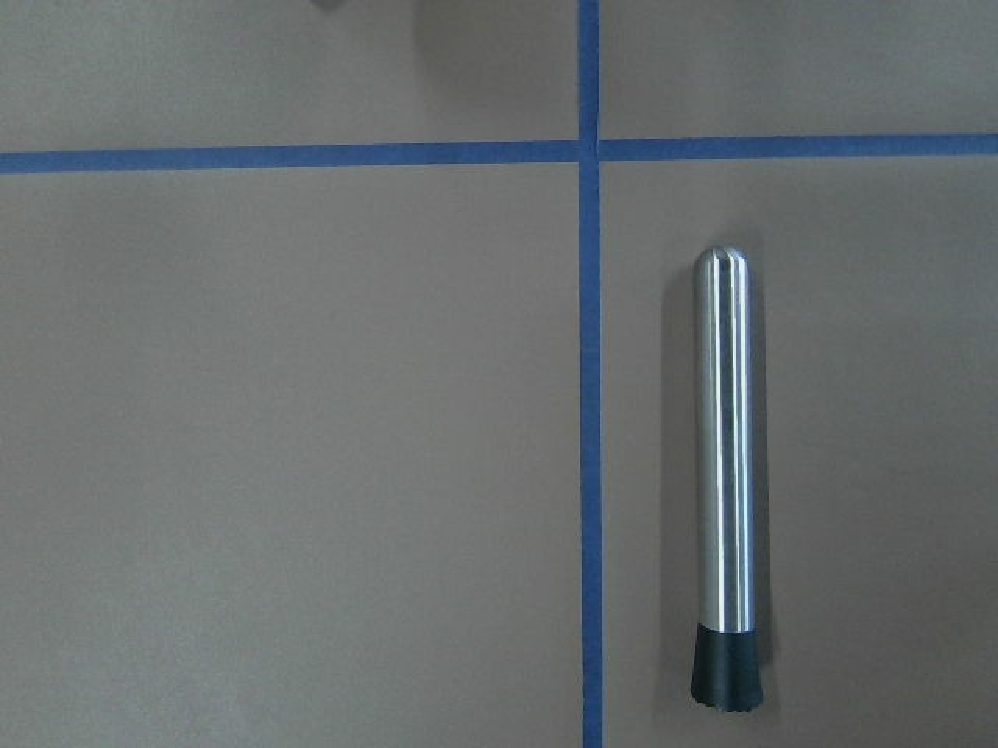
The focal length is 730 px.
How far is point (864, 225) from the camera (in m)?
0.337
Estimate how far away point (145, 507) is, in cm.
35.3
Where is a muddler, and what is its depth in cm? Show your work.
Pixel: (729, 483)
Opposite edges: (726, 248), (726, 711)
Size in the image = 711 - 248 = 463 px
Actual size: about 20.8 cm
Distance from the camera = focal length * actual size / size in the image = 730 * 20.8 / 463 = 32.8 cm
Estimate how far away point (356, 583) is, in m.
0.352
